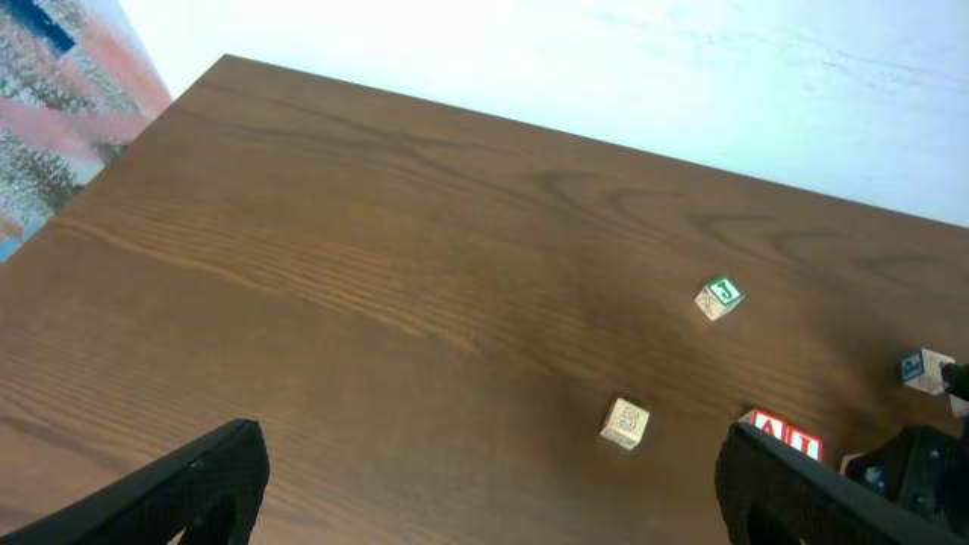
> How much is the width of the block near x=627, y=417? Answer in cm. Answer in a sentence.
Measured across, the block near x=627, y=417 comes to 3.3 cm.
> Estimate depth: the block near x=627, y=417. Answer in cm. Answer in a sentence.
The block near x=627, y=417 sits 42.8 cm from the camera.
